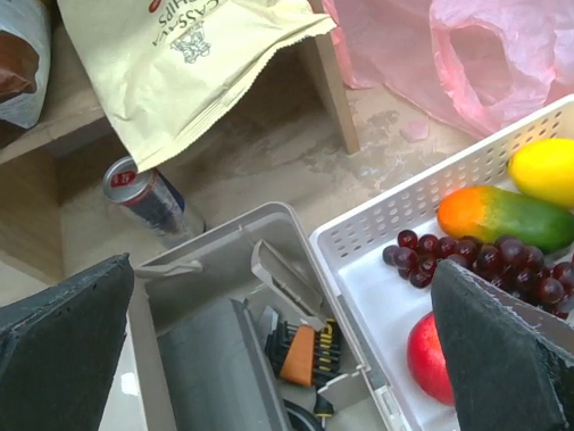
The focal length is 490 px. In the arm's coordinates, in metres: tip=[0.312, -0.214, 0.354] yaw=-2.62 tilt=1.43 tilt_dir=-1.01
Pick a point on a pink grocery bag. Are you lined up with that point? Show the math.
Pink grocery bag: at (547, 1)
Going straight down, the gripper lands at: (376, 401)
Offset right in the picture: about 0.179 m
Offset up in the picture: about 0.308 m
Picture right, in the arm's axes = (cos(yaw), sin(yaw)) = (cos(-2.62), sin(-2.62)) = (-0.867, -0.498)
Picture up, in the arm's axes = (-sin(yaw), cos(yaw)) = (0.498, -0.867)
Move = offset right * picture right + offset up * picture up = 0.179 * (-0.867, -0.498) + 0.308 * (0.498, -0.867) = (-0.002, -0.356) m
Target = tip + move = (0.312, -0.214) + (-0.002, -0.356) = (0.310, -0.570) m
Distance to move = sqrt((-0.002)^2 + (-0.356)^2) = 0.356 m
Lined up (within 0.02 m)? 0.356 >= 0.02, so no
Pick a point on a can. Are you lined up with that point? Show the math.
Can: at (149, 195)
Going straight down, the gripper lands at: (376, 401)
Offset right in the picture: about -0.199 m
Offset up in the picture: about 0.186 m
Picture right, in the arm's axes = (cos(yaw), sin(yaw)) = (cos(-2.62), sin(-2.62)) = (-0.867, -0.498)
Picture up, in the arm's axes = (-sin(yaw), cos(yaw)) = (0.498, -0.867)
Move = offset right * picture right + offset up * picture up = -0.199 * (-0.867, -0.498) + 0.186 * (0.498, -0.867) = (0.265, -0.062) m
Target = tip + move = (0.312, -0.214) + (0.265, -0.062) = (0.577, -0.276) m
Distance to move = sqrt(0.265^2 + (-0.062)^2) = 0.272 m
Lined up (within 0.02 m)? 0.272 >= 0.02, so no
